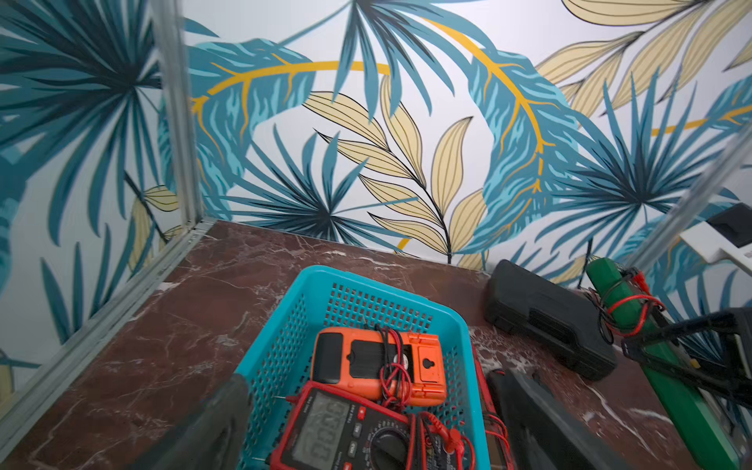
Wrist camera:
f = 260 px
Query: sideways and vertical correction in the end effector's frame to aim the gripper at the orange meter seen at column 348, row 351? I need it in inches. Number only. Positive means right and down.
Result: (-1.3, 7.2)
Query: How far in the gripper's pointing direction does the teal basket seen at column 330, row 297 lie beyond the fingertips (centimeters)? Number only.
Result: 27.3
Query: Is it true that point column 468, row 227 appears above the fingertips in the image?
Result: yes
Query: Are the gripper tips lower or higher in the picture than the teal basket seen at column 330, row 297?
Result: lower
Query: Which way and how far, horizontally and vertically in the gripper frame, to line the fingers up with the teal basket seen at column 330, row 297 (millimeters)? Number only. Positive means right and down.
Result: (-73, 190)
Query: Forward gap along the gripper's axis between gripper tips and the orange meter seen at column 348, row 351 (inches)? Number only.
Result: 6.7
